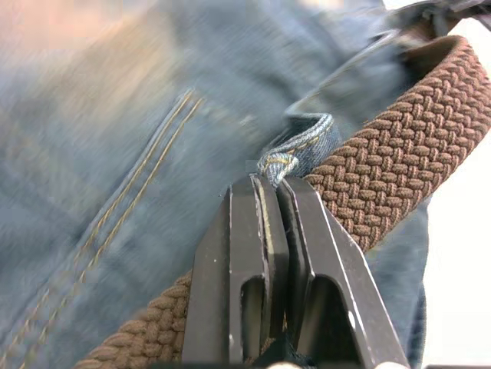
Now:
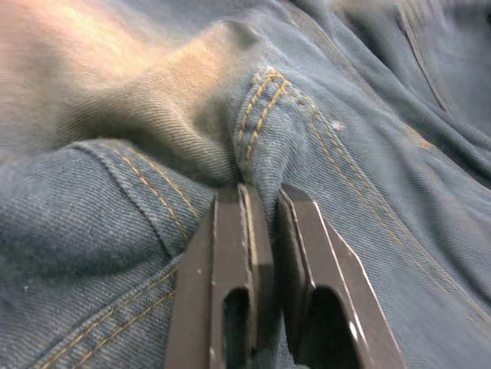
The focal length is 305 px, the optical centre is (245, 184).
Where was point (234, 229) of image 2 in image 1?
moved
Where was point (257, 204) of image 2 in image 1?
moved
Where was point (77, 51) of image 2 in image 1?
out of view
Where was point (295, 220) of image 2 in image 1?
moved
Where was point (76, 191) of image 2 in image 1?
out of view
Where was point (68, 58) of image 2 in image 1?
out of view
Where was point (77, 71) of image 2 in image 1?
out of view
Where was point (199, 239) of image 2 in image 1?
on the gripper
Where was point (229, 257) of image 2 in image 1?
moved
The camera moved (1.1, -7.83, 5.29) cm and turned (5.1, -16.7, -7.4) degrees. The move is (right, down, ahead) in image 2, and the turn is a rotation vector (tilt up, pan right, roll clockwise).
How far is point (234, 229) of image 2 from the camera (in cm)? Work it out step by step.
In image 1: it moved, so can't triangulate
Estimated depth ≈ 6.9 cm
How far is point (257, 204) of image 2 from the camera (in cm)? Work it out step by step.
In image 1: it moved, so can't triangulate
Estimated depth ≈ 7.6 cm
